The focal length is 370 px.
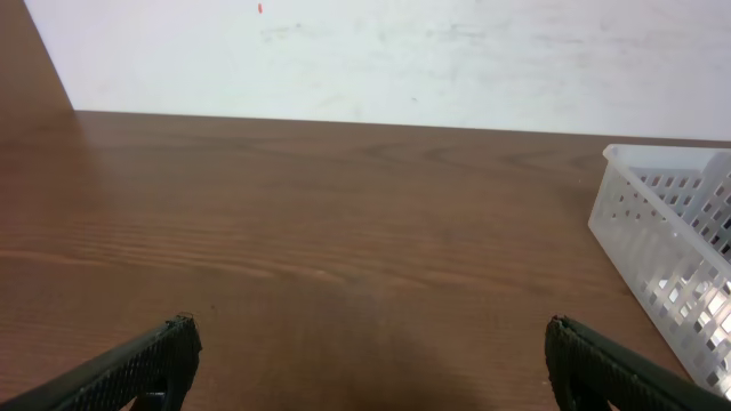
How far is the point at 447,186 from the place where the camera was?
46.1cm

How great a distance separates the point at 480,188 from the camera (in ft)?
1.500

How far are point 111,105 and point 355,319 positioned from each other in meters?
0.590

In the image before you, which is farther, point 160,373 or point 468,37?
point 468,37

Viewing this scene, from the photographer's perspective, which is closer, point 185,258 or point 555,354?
point 555,354

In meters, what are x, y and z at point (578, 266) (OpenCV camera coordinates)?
(0.200, 0.058, 0.350)

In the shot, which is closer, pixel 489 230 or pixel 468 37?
pixel 489 230

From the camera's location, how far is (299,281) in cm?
32.7

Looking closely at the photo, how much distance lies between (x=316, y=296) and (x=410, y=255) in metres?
0.099

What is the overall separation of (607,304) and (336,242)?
0.810ft

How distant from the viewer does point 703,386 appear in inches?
9.88

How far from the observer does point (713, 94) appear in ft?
1.781

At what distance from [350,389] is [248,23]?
1.637 ft

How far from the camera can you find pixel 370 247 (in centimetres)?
36.6

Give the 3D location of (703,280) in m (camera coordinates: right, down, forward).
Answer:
(0.221, 0.049, 0.242)

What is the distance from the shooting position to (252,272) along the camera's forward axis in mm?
335

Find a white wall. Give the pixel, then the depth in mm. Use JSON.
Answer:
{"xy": [377, 57], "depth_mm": 540}

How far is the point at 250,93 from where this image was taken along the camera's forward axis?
0.587 metres

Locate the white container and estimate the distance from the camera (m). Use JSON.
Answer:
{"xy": [674, 263], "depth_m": 0.267}
